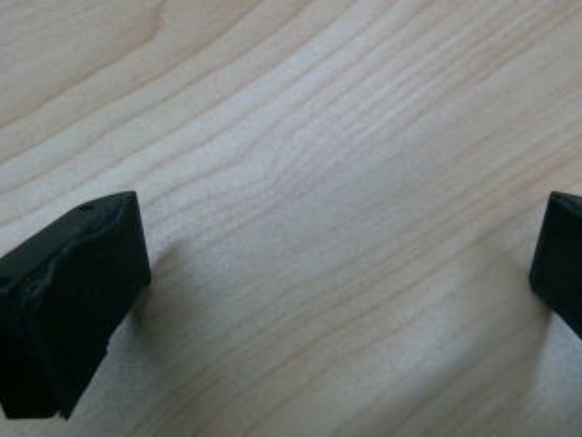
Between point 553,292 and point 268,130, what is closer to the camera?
point 553,292

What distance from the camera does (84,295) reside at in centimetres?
6.6

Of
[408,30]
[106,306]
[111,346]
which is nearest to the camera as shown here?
[106,306]

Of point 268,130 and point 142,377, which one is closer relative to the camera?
point 142,377

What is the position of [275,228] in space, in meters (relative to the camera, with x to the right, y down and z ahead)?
(-0.004, 0.003, 0.101)

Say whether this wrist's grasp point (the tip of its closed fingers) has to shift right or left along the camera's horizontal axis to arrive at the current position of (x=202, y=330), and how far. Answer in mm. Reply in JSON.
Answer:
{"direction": "left", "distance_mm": 31}

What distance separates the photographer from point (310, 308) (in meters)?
0.09

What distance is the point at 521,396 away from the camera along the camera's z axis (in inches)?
3.31

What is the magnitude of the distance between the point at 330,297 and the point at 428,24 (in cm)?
9.4

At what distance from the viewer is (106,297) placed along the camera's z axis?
72 millimetres

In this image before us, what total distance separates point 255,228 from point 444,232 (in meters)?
0.05

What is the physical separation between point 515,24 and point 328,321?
112mm

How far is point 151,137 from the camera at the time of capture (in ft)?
0.37

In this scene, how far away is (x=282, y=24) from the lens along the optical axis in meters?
0.13

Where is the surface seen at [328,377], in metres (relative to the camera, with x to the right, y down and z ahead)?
(0.008, 0.035, 0.087)

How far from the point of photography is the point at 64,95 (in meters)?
0.12

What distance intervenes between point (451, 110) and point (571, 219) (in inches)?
2.05

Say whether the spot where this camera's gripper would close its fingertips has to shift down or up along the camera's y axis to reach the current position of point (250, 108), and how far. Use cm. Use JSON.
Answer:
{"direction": "up", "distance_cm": 2.7}

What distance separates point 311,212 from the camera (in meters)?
0.10

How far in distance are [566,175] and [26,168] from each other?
0.481 feet

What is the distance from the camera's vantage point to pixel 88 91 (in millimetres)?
119

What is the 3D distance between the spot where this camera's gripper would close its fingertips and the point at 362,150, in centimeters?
1.7

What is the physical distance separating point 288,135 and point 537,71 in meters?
0.08

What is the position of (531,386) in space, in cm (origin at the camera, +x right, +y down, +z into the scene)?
(5.4, 3.7, 8.4)

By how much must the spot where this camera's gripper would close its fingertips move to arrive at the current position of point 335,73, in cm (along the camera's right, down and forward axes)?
(0.3, -3.9, 1.1)

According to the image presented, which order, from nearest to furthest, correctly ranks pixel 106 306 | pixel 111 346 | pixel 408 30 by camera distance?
pixel 106 306
pixel 111 346
pixel 408 30

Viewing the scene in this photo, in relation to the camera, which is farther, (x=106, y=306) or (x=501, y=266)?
(x=501, y=266)
